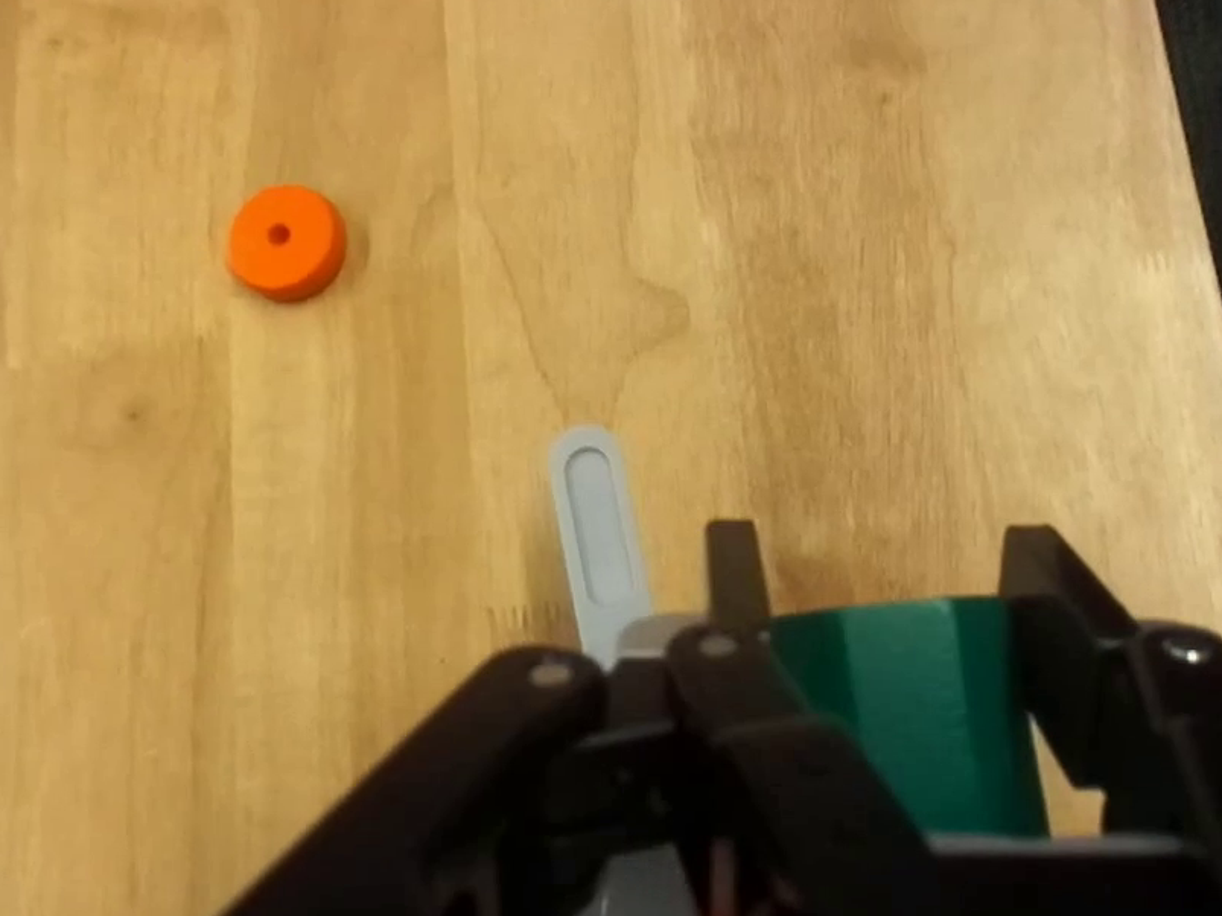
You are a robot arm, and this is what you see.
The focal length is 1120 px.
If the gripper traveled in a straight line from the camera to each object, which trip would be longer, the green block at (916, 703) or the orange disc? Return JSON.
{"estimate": "the orange disc"}
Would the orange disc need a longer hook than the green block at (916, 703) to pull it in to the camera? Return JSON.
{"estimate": "yes"}
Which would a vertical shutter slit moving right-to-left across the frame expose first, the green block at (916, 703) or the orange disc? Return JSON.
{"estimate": "the green block"}
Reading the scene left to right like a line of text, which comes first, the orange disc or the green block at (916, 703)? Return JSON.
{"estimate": "the orange disc"}
